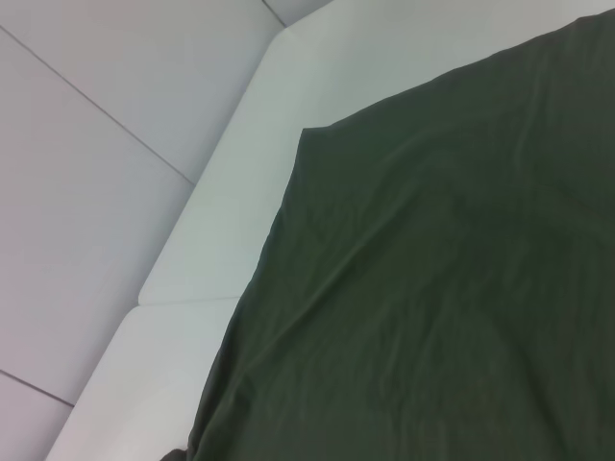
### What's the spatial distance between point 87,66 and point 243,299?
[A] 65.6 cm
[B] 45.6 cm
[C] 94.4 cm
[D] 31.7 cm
[B]

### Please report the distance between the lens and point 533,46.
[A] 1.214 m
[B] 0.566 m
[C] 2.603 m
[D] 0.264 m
[B]

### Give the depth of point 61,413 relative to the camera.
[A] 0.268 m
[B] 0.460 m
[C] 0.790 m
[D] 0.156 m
[C]

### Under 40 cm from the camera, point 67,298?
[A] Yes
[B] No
[B]

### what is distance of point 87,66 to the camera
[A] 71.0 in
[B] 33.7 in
[B]

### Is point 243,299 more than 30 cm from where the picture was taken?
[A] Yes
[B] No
[A]

